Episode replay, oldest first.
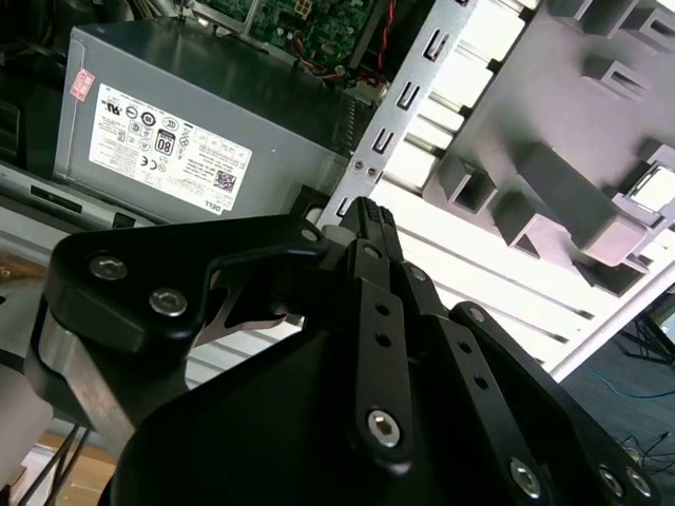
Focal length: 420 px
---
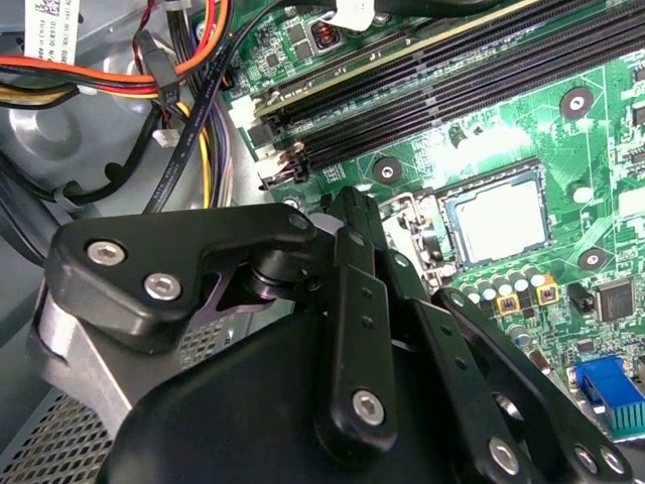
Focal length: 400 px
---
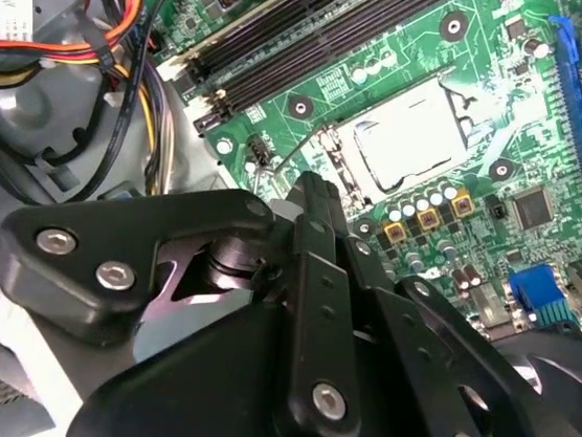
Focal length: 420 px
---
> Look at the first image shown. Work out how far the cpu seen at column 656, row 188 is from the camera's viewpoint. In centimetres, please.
34.9
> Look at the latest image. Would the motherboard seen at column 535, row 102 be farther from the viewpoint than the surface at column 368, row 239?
no
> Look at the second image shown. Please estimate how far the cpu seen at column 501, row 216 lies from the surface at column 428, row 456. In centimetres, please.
12.6
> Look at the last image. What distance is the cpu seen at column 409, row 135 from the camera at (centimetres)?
20.1
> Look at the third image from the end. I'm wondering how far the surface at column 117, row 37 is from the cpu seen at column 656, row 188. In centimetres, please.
40.8
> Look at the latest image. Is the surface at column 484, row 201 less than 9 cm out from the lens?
no
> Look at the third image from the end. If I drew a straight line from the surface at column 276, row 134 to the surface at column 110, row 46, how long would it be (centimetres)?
8.4
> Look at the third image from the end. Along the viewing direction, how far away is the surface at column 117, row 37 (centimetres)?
19.8
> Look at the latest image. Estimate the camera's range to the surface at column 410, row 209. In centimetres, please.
21.8
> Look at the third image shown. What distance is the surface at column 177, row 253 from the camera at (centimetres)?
9.5
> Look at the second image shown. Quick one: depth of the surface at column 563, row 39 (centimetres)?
13.7
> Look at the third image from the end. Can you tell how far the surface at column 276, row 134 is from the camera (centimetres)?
20.4
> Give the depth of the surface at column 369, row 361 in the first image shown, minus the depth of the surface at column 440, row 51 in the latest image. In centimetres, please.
-11.2
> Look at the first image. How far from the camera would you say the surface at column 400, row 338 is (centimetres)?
8.6
